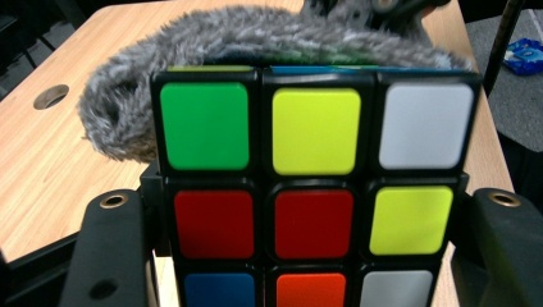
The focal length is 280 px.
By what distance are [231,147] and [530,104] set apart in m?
1.392

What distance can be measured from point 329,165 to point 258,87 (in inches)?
0.99

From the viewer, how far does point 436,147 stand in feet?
0.215

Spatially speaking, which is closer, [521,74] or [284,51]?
[284,51]

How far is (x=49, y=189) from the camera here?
275mm

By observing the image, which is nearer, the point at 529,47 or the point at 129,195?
the point at 129,195

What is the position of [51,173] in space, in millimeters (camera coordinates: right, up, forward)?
(-229, -22, 288)

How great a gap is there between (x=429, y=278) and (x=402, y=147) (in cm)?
3.9

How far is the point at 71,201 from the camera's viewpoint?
262 millimetres

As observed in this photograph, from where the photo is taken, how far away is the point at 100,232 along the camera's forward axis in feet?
0.202

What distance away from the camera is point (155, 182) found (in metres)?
0.077

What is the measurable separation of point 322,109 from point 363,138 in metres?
0.012

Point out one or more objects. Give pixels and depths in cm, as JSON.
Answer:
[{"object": "puzzle cube", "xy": [314, 186], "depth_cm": 6.8}]

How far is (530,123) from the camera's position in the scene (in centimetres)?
98.5

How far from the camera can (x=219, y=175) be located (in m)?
0.069

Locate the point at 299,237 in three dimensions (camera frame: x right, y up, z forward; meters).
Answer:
(0.008, -0.022, 0.073)

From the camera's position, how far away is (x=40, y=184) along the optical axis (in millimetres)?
281

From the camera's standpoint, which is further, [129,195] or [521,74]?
[521,74]
